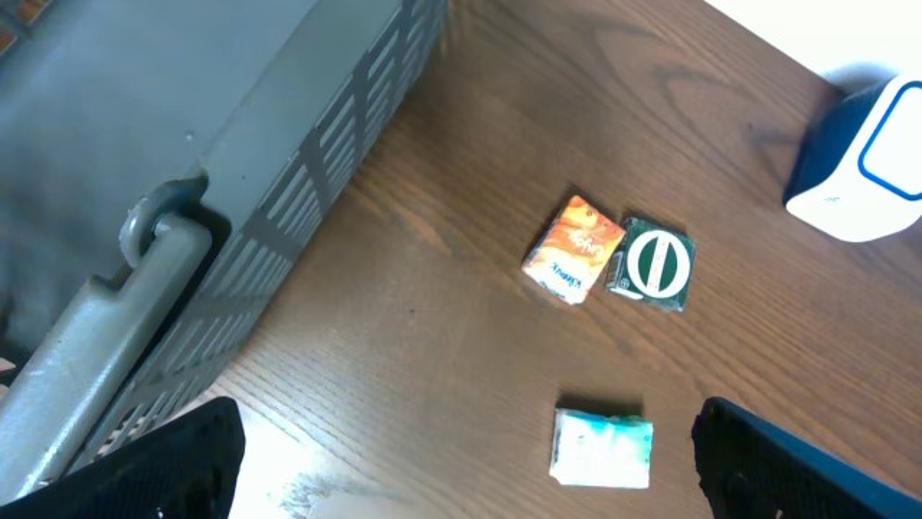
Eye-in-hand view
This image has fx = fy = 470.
* **left/right shift for the orange packet:** 82 mm to the right.
* **the grey basket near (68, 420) approach depth from the gripper tips:** 33 mm.
* **end effector to the orange packet axial:** 262 mm.
* **lateral correction for the grey basket:** Left.
